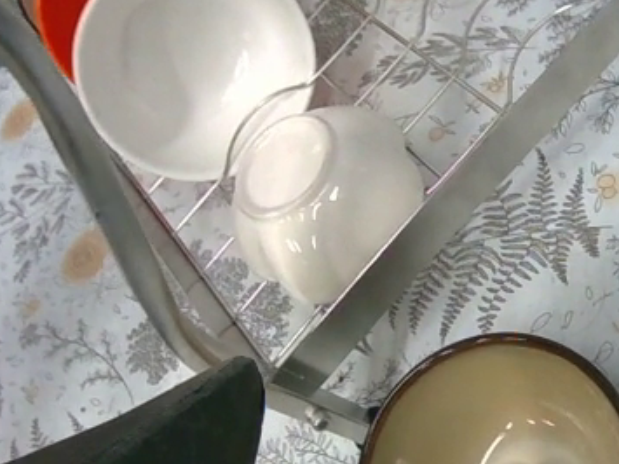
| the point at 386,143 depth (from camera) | 13.4 inches |
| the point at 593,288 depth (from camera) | 12.9 inches |
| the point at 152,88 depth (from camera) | 16.6 inches |
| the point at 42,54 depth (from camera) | 7.6 inches |
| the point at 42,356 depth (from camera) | 21.0 inches |
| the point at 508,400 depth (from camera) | 11.8 inches |
